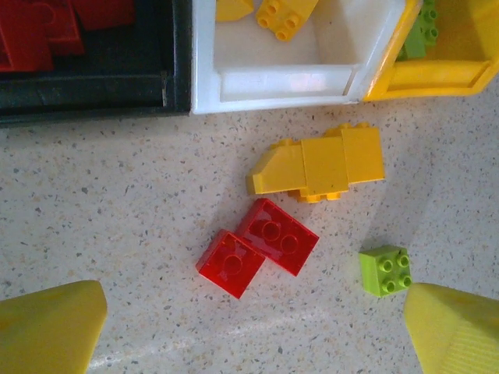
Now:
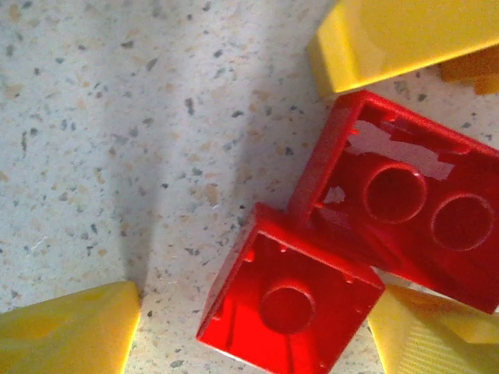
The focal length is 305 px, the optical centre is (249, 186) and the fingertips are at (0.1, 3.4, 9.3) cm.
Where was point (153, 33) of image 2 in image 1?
[193, 160]
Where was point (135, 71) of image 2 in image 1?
[183, 171]
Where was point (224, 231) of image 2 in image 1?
[204, 240]
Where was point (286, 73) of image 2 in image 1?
[237, 183]
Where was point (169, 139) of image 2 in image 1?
[190, 199]
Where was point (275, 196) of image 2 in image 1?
[228, 228]
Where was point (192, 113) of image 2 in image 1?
[201, 191]
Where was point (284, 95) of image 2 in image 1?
[236, 191]
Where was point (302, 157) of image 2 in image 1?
[239, 215]
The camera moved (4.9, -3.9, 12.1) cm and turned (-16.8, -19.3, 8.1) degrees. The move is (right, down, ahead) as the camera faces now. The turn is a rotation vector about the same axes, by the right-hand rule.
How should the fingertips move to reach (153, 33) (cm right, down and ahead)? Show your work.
Same point in image 1: (193, 160)
Lens distortion: small
Corrected for the turn = (193, 160) rotated by (16.8, 19.3, -8.1) degrees = (287, 66)
Parallax in x = 287 - 153 = 134 px
Pixels from centre = 287 - 249 = 38 px
Depth = (focal length · move right - pixels from centre · move ahead) / parallax = (305 · 4.9 - 38 · 12.1) / 134 = (1494.5 - 459.8) / 134 = 1034.7 / 134 = 7.7 cm
Right of the camera = (x - centre x) · depth / focal length = (153 - 249) · 7.7 / 305 = -2.4 cm
Down from the camera = (y - centre y) · depth / focal length = (33 - 186) · 7.7 / 305 = -3.9 cm
From the fingertips = (right, down, depth) - fingertips = (-2.4, -3.9, 7.7) - (0.1, 3.4, 9.3) = (-2.5, -7.3, -1.6) cm
Between the fingers? no
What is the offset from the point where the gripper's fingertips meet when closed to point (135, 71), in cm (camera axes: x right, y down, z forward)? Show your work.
Same point in image 1: (183, 171)
Lens distortion: small
Corrected for the turn = (183, 171) rotated by (16.8, 19.3, -8.1) degrees = (278, 80)
Parallax in x = 278 - 135 = 143 px
Pixels from centre = 278 - 249 = 29 px
Depth = (focal length · move right - pixels from centre · move ahead) / parallax = (305 · 4.9 - 29 · 12.1) / 143 = (1494.5 - 350.9) / 143 = 1143.6 / 143 = 8.0 cm
Right of the camera = (x - centre x) · depth / focal length = (135 - 249) · 8.0 / 305 = -3.0 cm
Down from the camera = (y - centre y) · depth / focal length = (71 - 186) · 8.0 / 305 = -3.0 cm
From the fingertips = (right, down, depth) - fingertips = (-3.0, -3.0, 8.0) - (0.1, 3.4, 9.3) = (-3.1, -6.4, -1.3) cm
Between the fingers? no
